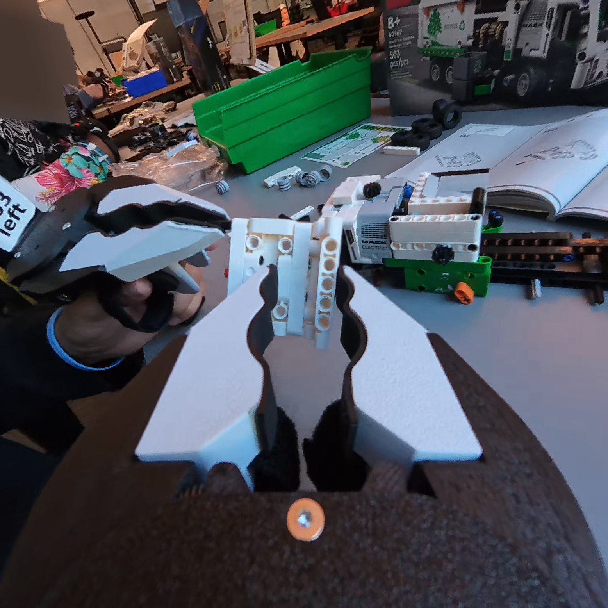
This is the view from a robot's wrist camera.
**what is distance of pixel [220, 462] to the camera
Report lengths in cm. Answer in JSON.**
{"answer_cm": 6.1}

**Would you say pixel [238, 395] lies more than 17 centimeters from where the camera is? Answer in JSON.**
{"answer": false}

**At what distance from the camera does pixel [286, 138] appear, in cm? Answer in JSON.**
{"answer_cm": 53.4}

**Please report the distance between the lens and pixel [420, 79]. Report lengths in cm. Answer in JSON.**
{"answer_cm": 48.8}

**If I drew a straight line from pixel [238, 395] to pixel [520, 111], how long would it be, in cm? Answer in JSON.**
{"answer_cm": 55.3}

